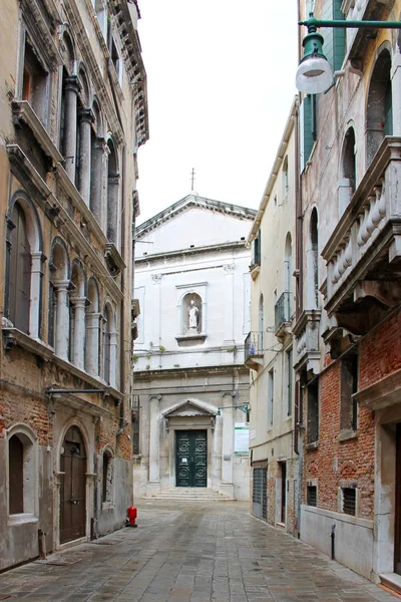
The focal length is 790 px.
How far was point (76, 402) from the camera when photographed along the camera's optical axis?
1501cm

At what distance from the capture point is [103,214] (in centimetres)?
1906

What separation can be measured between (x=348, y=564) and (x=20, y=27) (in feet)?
31.8

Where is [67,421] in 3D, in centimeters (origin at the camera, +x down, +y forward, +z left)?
(229, 1498, 252)

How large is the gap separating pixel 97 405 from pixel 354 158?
7962mm

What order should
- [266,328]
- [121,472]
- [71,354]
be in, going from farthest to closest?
1. [266,328]
2. [121,472]
3. [71,354]

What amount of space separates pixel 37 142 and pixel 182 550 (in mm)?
8157

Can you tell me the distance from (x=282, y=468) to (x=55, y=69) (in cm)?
1248

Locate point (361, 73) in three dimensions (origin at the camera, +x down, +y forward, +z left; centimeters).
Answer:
(-333, 1159, -236)

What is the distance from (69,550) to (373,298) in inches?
314

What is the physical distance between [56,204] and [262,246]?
14.7 m

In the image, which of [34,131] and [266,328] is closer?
[34,131]

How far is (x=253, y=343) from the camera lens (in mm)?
28047

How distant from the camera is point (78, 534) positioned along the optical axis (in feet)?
52.6

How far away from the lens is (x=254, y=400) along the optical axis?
2905 cm

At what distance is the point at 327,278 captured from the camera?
38.3 feet

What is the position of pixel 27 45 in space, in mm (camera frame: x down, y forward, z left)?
(-4224, 13070, 2863)

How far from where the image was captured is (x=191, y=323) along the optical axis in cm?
4288

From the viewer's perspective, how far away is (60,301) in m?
14.9

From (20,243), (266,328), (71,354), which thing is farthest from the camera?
(266,328)

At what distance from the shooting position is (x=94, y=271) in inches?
703

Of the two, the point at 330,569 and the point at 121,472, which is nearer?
the point at 330,569

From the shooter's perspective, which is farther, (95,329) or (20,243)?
(95,329)
